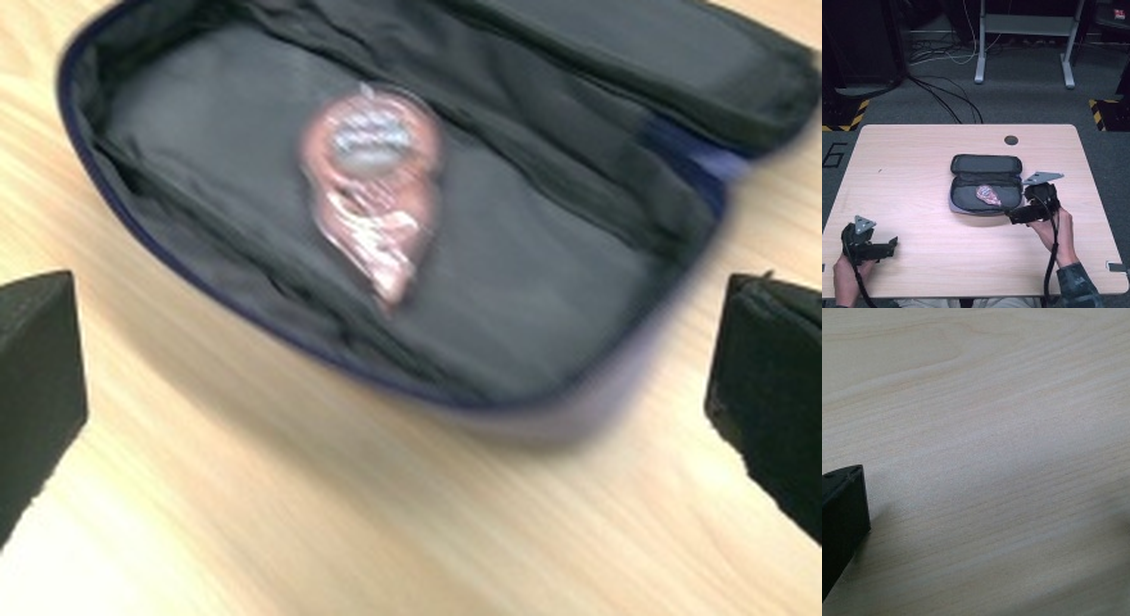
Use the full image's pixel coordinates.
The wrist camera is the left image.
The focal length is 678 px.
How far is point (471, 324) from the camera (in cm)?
21.5
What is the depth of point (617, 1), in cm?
25.3
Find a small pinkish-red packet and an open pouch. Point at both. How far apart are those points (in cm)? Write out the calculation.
Small pinkish-red packet: at (372, 185), depth ≈ 23.0 cm
Open pouch: at (534, 260), depth ≈ 22.8 cm
Gap across the image ≈ 6.0 cm
Depth gap = 23.0 - 22.8 = 0.2 cm
Distance = sqrt(gap across the image^2 + depth gap^2) = sqrt(6.0^2 + 0.2^2) = 6.0 cm
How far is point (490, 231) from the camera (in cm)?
23.4
